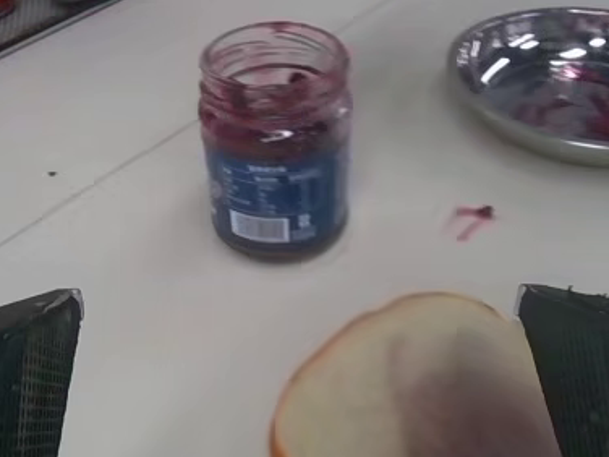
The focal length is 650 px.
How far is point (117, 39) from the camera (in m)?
0.441
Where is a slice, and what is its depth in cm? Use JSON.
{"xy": [413, 439], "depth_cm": 19.0}
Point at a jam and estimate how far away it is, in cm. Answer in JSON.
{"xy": [272, 88], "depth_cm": 22.5}
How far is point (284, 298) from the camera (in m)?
0.258
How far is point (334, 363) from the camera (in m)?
0.212
